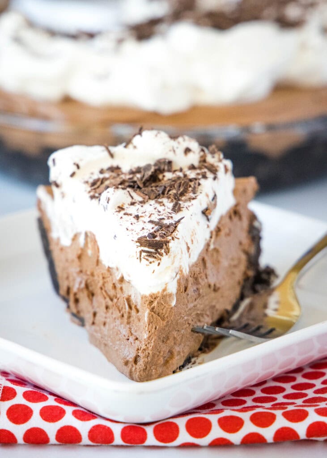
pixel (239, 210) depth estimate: 0.43 meters
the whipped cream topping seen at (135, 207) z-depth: 0.38 meters
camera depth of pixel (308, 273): 0.45 meters
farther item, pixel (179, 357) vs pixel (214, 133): pixel (214, 133)
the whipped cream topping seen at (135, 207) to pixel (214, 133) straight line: 0.20 meters
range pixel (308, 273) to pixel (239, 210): 0.05 meters
